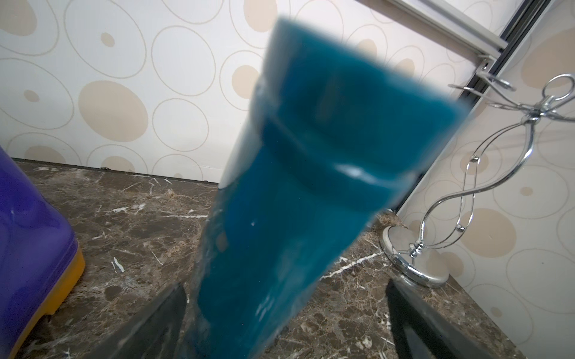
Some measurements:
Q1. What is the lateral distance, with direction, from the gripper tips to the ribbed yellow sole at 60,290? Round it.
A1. Approximately 23 cm to the left.

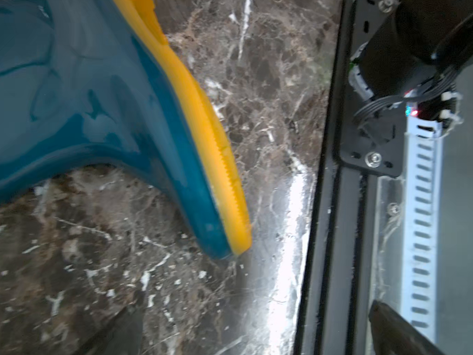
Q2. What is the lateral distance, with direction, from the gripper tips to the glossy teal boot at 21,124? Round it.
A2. Approximately 15 cm to the left.

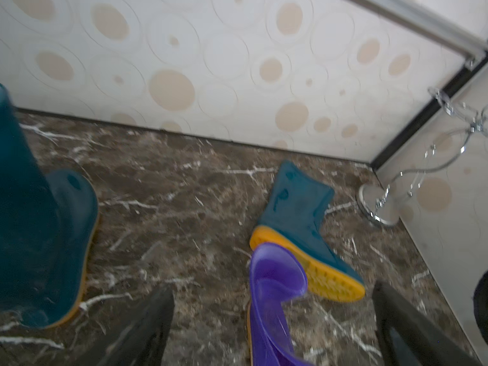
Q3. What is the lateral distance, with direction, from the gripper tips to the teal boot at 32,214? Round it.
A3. Approximately 27 cm to the left.

